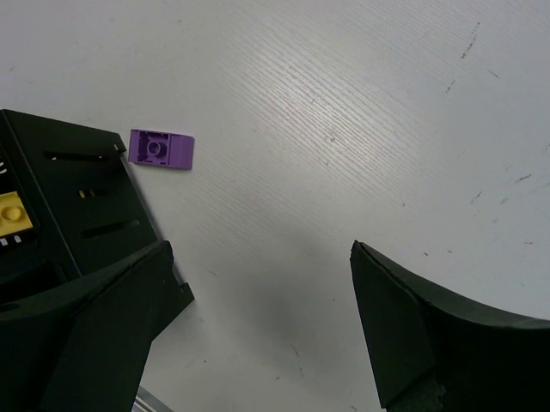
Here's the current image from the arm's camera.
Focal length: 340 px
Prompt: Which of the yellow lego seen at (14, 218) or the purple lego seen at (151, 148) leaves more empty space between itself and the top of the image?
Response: the yellow lego

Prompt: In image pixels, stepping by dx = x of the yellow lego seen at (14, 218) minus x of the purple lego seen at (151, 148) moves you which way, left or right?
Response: left

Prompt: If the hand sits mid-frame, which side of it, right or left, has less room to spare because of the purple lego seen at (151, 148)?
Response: left

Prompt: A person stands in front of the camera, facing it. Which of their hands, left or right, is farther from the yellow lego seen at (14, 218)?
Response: left

